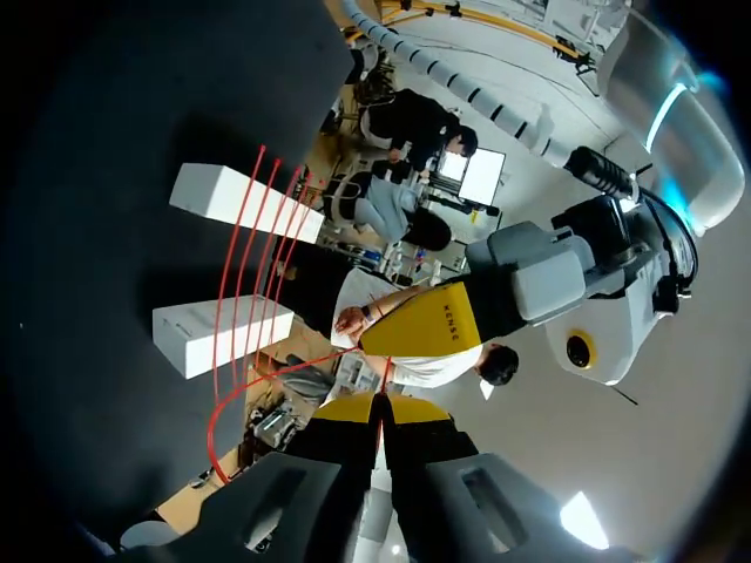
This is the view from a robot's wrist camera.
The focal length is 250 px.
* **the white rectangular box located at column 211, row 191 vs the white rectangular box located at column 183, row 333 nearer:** white rectangular box located at column 211, row 191
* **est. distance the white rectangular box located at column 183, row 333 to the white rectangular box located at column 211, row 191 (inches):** 7
